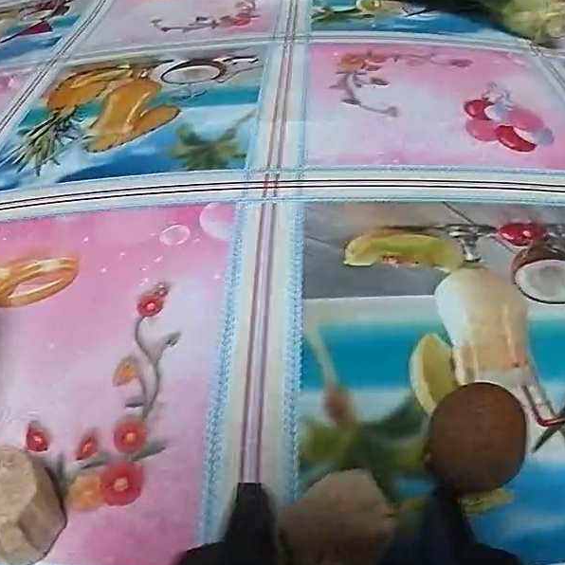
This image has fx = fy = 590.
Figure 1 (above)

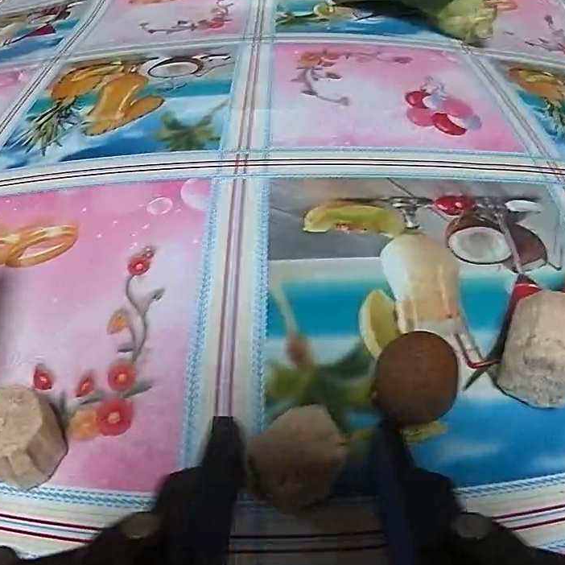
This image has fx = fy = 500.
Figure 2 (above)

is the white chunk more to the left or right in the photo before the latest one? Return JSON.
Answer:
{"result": "left"}
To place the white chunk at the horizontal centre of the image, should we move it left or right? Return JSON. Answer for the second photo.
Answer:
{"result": "right"}
